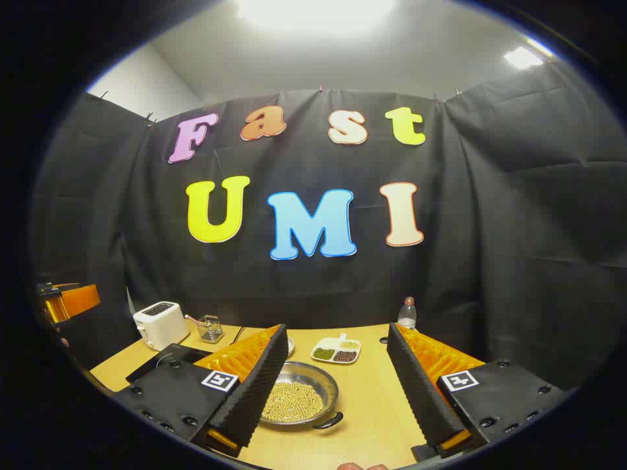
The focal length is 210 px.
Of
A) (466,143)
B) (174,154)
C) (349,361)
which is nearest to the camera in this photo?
(349,361)

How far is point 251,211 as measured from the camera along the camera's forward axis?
2.864ft

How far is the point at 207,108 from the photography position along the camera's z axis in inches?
36.08

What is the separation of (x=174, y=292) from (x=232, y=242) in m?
0.45

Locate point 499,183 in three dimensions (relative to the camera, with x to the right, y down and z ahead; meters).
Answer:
(0.813, -0.275, 0.628)

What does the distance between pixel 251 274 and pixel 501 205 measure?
3.776 ft

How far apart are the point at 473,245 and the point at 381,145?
69.0 cm

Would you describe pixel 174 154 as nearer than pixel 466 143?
No

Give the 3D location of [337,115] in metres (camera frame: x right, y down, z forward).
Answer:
(0.101, -0.670, 0.880)

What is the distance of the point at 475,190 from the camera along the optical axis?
766 mm

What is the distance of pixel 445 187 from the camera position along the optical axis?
820 millimetres

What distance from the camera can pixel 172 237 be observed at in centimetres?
86.6

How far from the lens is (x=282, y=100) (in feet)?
2.94

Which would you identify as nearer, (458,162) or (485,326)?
(485,326)

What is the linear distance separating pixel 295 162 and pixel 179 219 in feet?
2.10

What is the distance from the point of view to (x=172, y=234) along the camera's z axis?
2.841ft

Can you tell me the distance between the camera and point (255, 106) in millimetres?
903

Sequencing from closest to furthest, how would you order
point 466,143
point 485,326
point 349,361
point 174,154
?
point 349,361, point 485,326, point 466,143, point 174,154

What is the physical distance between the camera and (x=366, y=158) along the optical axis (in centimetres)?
86.8

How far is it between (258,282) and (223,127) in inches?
35.54

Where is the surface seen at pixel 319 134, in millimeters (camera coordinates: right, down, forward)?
(13, -535, 880)

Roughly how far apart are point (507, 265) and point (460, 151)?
683 millimetres

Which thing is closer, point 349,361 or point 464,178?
point 349,361
